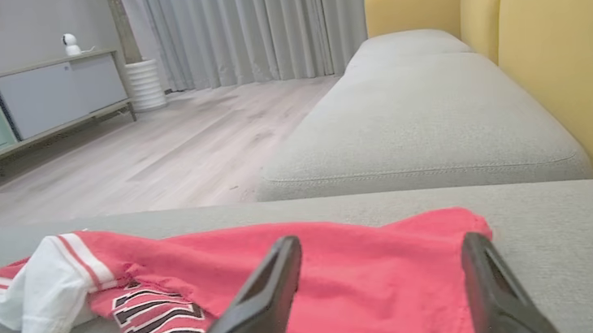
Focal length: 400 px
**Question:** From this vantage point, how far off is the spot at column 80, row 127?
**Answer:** 3198 millimeters

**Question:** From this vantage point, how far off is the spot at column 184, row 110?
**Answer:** 3261 millimeters

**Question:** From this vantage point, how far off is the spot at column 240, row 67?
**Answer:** 4010 millimeters

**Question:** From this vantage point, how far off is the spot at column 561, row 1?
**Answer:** 757 millimeters

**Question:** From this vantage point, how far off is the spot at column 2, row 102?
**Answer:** 2269 millimeters

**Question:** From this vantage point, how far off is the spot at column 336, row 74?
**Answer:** 3759 millimeters

